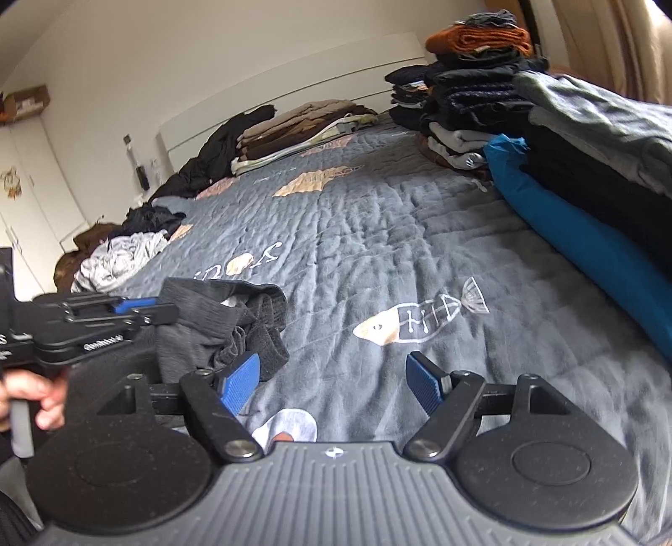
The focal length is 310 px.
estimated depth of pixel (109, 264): 0.734 metres.
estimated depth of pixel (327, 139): 1.325 metres.
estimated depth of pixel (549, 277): 0.254 metres.
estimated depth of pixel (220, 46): 1.410 metres.
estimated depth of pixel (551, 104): 0.271 metres.
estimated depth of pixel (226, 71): 1.506 metres.
